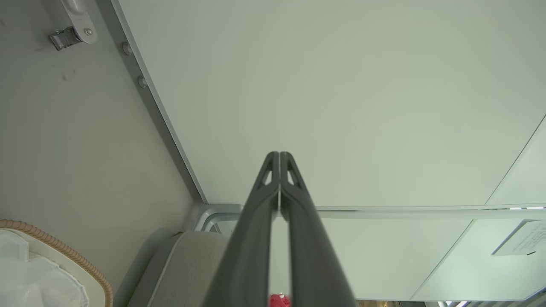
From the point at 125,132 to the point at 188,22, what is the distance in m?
0.356

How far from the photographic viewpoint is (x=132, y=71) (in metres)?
0.618

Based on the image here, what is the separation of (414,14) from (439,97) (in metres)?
0.224

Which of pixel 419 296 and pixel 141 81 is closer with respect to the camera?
pixel 141 81

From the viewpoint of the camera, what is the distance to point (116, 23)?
1.826 feet

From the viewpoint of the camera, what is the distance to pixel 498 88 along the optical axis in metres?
0.496

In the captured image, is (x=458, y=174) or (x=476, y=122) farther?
(x=458, y=174)

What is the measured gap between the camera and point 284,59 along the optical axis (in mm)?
527

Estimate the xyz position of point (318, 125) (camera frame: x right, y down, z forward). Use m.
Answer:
(0.137, -0.063, 0.629)

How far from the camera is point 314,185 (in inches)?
30.65

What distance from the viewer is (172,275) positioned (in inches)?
22.62

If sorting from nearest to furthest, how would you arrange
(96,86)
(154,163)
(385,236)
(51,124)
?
(51,124)
(96,86)
(154,163)
(385,236)

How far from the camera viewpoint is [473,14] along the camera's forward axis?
41.8 cm

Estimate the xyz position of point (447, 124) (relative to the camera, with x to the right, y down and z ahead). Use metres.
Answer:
(0.490, -0.062, 0.570)

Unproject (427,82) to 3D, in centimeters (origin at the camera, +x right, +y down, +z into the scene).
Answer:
(38.7, -16.3, 51.1)

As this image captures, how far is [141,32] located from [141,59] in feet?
0.244

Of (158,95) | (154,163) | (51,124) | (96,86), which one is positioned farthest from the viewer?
(154,163)

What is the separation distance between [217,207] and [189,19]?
2.343 ft

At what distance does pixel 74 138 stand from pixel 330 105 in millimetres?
637

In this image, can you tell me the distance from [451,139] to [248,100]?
1.993 feet

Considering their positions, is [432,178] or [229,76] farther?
[432,178]

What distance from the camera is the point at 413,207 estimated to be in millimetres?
787

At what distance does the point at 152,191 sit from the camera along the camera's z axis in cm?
68.8
